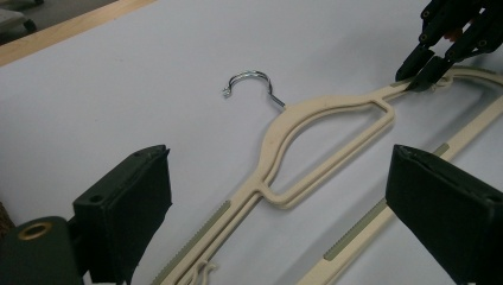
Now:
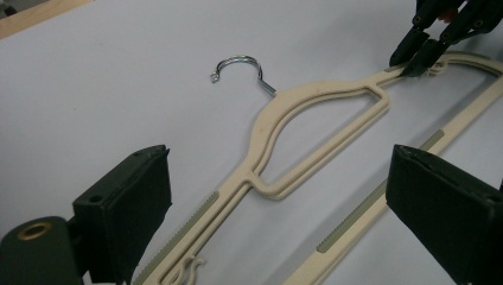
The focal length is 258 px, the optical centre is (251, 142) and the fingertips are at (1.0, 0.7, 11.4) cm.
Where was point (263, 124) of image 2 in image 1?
[272, 137]
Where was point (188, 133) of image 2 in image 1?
[200, 144]
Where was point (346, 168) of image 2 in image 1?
[353, 178]
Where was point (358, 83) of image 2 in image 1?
[365, 97]
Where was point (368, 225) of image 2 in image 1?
[374, 234]
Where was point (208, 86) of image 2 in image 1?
[219, 100]
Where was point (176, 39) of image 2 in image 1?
[190, 56]
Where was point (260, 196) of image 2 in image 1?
[270, 205]
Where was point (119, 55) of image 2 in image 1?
[136, 70]
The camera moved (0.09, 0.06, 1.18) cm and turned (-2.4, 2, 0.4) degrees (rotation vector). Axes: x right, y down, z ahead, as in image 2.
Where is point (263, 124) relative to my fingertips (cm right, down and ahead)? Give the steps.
In image 1: (272, 137)
Lens distortion: small
With the camera's turn undone = (272, 137) rotated by (2.4, -2, -0.4) degrees = (263, 126)
Parallax in y = 126 - 124 = 2 px, too small to triangulate
Depth by eye ≈ 22.5 cm
Right of the camera = (x - centre x) · depth / focal length = (263 - 251) · 22.5 / 258 = 1.0 cm
Down from the camera = (y - centre y) · depth / focal length = (124 - 142) · 22.5 / 258 = -1.6 cm
Offset = (right, down, depth) - fingertips = (1.0, -1.6, 22.5) - (1.0, 0.7, 11.4) = (0.0, -2.3, 11.1) cm
Would closing now pinch that exact spot? no
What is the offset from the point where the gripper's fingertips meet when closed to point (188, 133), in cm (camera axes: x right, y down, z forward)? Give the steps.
In image 1: (200, 144)
Lens distortion: small
With the camera's turn undone = (200, 144) rotated by (2.4, -2, -0.4) degrees = (191, 134)
Parallax in x = 191 - 188 = 3 px, too small to triangulate
Depth by eye ≈ 22.6 cm
Right of the camera = (x - centre x) · depth / focal length = (188 - 251) · 22.6 / 258 = -5.5 cm
Down from the camera = (y - centre y) · depth / focal length = (133 - 142) · 22.6 / 258 = -0.8 cm
Offset = (right, down, depth) - fingertips = (-5.5, -0.8, 22.6) - (1.0, 0.7, 11.4) = (-6.5, -1.5, 11.2) cm
Would closing now pinch that exact spot? no
